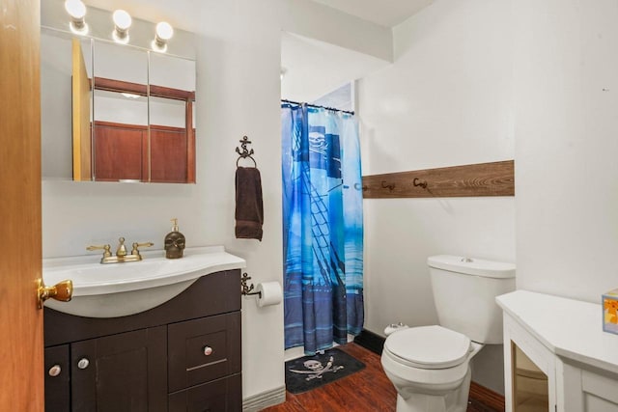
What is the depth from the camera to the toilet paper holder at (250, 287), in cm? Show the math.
Edge pixels: (245, 272), (245, 296)
Physical size across the view ≈ 13.1 cm
Size in pixels = 296 − 272 = 24 px
Focal length ≈ 320 px
Depth = focal length × physical size / size in pixels = 320 × 13.1 / 24 = 174.7 cm
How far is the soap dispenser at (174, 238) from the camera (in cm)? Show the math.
Edge pixels: (174, 218), (174, 259)
Physical size across the view ≈ 19.6 cm
Size in pixels = 259 − 218 = 41 px
Depth = focal length × physical size / size in pixels = 320 × 19.6 / 41 = 153.0 cm
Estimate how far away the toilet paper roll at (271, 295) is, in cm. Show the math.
Edge pixels: (269, 281), (269, 306)
Physical size across the view ≈ 13.3 cm
Size in pixels = 306 − 281 = 25 px
Depth = focal length × physical size / size in pixels = 320 × 13.3 / 25 = 170.2 cm
